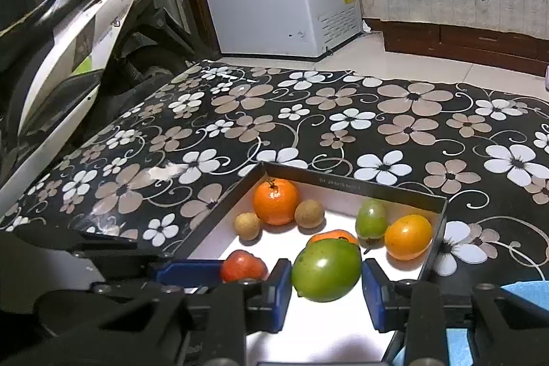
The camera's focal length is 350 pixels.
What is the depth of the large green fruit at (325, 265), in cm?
15.1
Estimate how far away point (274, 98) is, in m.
0.534
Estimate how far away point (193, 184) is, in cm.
39.2
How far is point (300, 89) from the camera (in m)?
0.543
